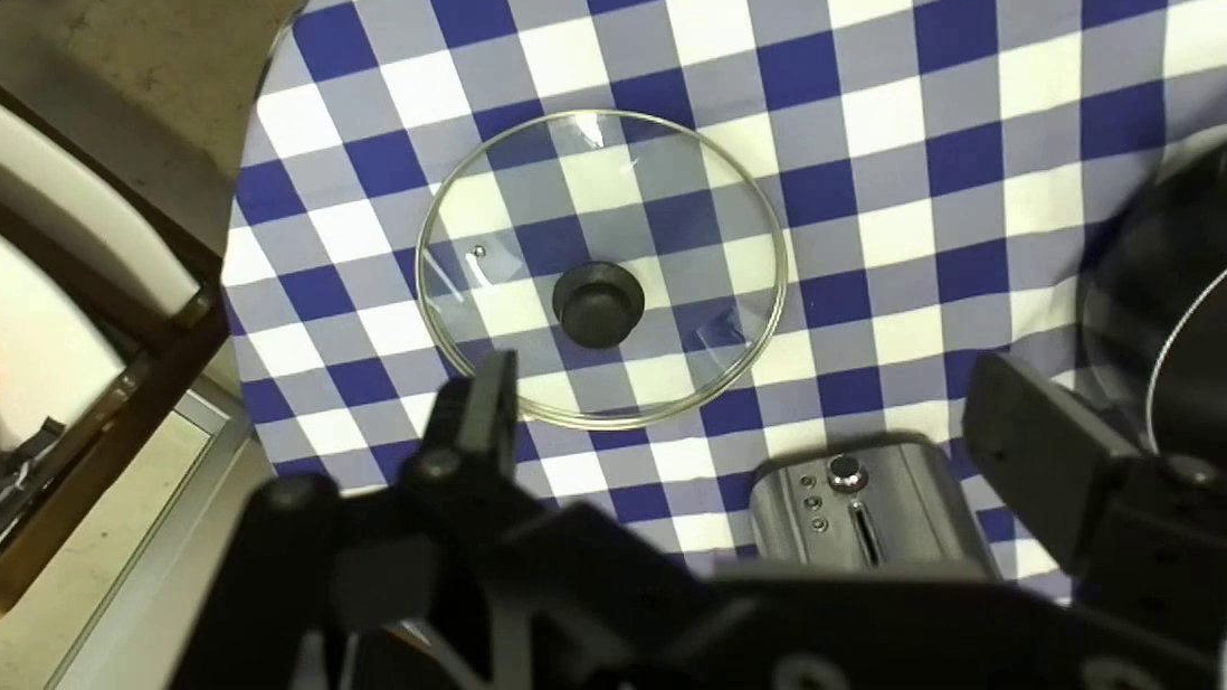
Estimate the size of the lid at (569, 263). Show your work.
Physical span ≈ 24.8 cm
Endpoints: (421, 237), (782, 301)
Apparent span = √((782 − 421)² + (301 − 237)²) = 367 px
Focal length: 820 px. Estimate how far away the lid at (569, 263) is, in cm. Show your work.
Depth = focal length × physical span ÷ apparent span = 820 × 24.8 ÷ 367 = 55.4 cm
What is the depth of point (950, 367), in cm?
57.6
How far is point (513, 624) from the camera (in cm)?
9.6
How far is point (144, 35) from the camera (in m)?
1.291
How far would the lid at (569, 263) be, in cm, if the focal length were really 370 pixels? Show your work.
Depth = focal length × physical span ÷ apparent span = 370 × 24.8 ÷ 367 = 25.0 cm
